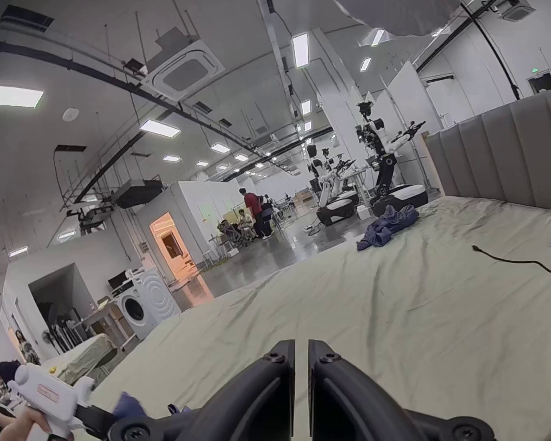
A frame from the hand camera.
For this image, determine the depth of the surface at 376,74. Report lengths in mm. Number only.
7215
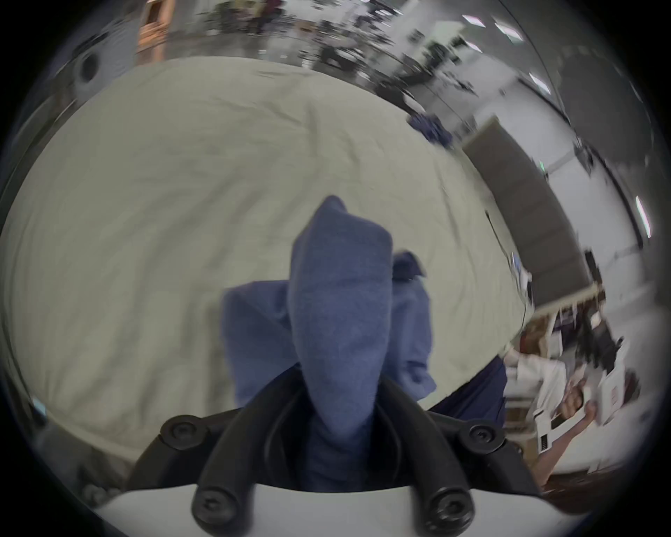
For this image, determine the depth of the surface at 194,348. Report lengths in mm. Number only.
150
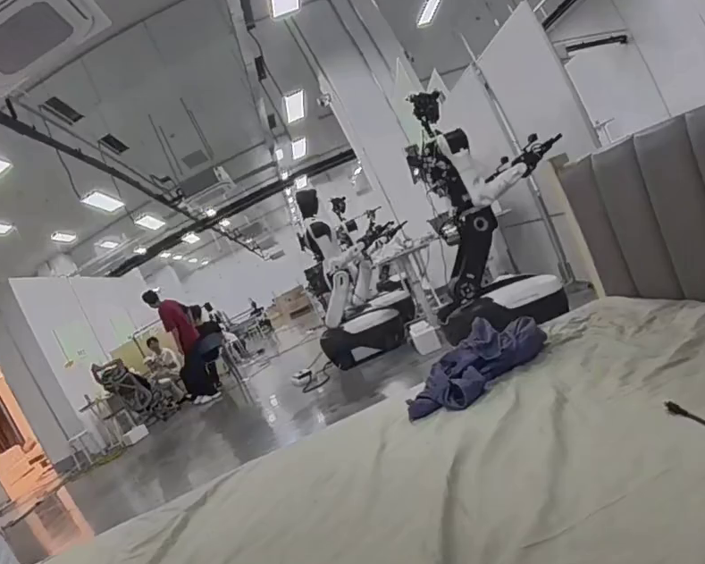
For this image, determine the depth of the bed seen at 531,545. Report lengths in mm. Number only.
422
